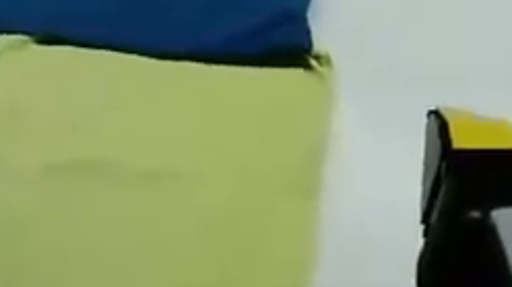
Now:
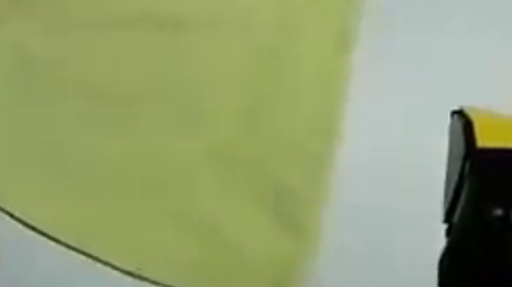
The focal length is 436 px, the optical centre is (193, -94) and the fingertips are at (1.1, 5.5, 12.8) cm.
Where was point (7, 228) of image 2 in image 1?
out of view
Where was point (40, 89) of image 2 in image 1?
[7, 235]
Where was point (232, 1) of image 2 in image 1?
[195, 147]
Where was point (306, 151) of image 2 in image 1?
out of view
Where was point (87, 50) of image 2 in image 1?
[51, 197]
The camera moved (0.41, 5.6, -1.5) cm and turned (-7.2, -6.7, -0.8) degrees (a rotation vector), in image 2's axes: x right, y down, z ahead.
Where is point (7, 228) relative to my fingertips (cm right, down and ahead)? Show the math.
In image 1: out of view, so can't triangulate
Depth by eye ≈ 16.5 cm
Right of the camera ≈ -9.6 cm
Down from the camera ≈ 16.7 cm
Offset = (right, down, depth) − fingertips = (-9.6, 16.7, 16.5) − (1.1, 5.5, 12.8) = (-10.7, 11.2, 3.7) cm
If I closed now, would that point be between the fingertips? no
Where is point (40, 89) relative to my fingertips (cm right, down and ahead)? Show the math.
In image 1: (7, 235)
Lens distortion: too large to triangulate
Depth by eye ≈ 23.2 cm
Right of the camera ≈ -9.1 cm
Down from the camera ≈ 10.9 cm
Offset = (right, down, depth) − fingertips = (-9.1, 10.9, 23.2) − (1.1, 5.5, 12.8) = (-10.2, 5.4, 10.4) cm
If I closed now, would that point be between the fingertips? no
